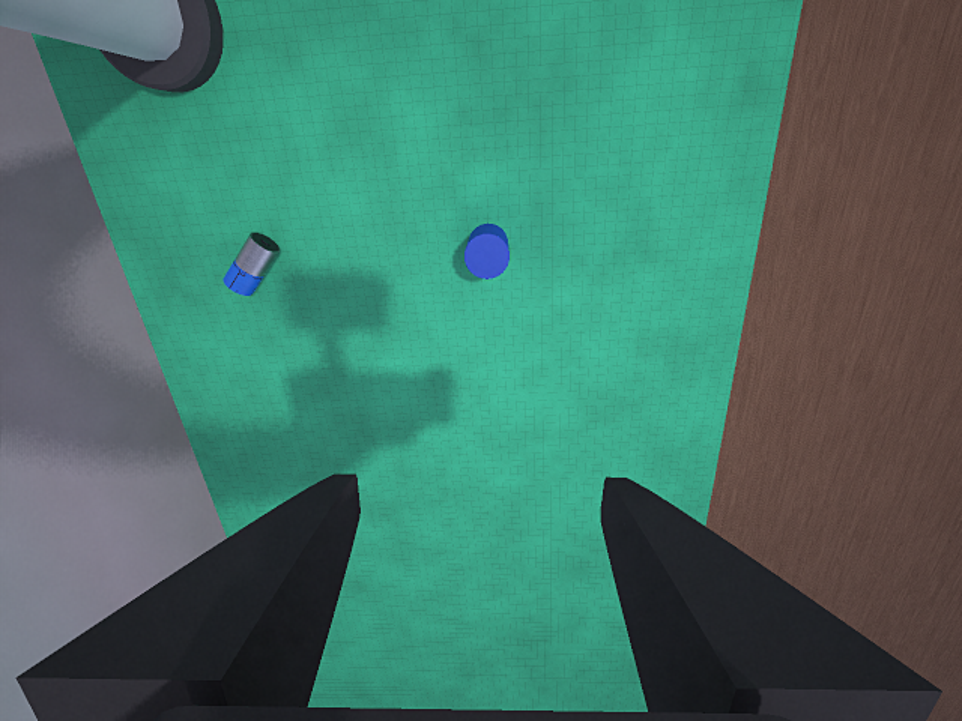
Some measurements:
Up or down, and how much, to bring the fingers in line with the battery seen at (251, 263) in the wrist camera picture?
18 mm up
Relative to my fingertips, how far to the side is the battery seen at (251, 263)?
194 mm left
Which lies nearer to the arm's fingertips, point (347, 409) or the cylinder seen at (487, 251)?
The cylinder seen at (487, 251)
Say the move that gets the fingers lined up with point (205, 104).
218 mm left, 139 mm up
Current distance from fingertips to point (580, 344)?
323 mm
